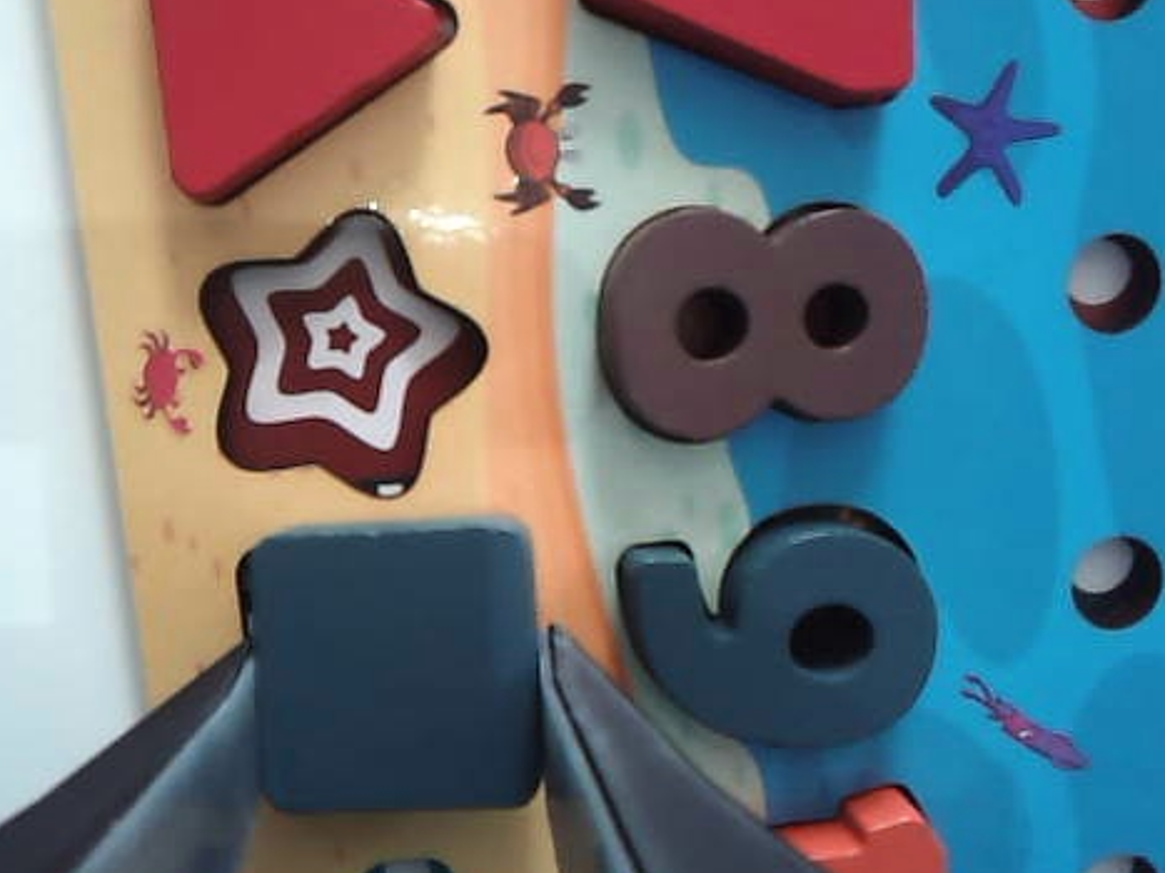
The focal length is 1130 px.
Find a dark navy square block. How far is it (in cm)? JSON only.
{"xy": [390, 632], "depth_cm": 12.1}
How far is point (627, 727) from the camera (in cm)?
9.7
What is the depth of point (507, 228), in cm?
13.2
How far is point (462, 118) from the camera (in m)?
0.13
